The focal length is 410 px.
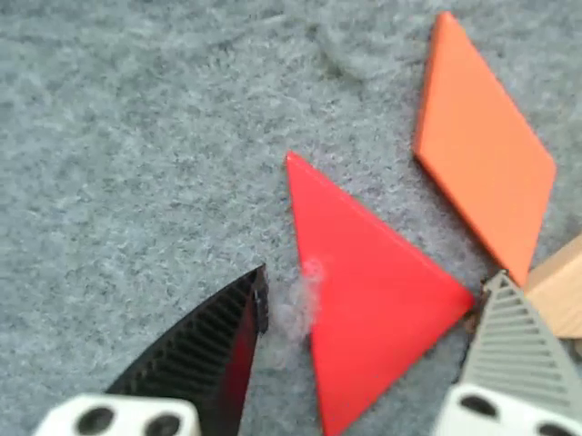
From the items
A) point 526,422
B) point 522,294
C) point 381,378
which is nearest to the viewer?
point 526,422

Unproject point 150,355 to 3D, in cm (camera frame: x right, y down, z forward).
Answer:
(-3.0, 2.9, 8.8)

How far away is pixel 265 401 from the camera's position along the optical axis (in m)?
0.139

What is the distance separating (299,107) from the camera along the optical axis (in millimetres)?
112

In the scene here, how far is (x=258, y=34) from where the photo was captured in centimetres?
10.8

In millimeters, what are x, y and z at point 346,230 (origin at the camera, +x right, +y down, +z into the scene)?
(16, 3, 115)

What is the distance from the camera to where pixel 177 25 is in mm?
108

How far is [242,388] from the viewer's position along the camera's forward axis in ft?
0.334

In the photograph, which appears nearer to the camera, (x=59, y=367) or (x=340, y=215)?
(x=340, y=215)

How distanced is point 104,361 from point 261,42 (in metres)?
0.113

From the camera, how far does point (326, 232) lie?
11.6 centimetres

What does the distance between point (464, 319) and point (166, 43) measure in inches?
4.60

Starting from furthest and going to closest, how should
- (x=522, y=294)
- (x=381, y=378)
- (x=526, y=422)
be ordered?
(x=381, y=378) → (x=522, y=294) → (x=526, y=422)

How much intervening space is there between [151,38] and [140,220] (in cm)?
5.1

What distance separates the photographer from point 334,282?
120mm

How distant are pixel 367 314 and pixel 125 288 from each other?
7.5 cm

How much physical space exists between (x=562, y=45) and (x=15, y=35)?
0.145 metres

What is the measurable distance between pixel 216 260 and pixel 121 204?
0.107 feet

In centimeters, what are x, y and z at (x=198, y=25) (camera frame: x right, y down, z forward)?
(-2.4, -5.0, 10.8)

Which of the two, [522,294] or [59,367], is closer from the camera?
[522,294]

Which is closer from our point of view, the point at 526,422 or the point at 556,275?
the point at 526,422

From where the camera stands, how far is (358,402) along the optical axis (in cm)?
13.0

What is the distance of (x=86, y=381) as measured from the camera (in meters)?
0.140
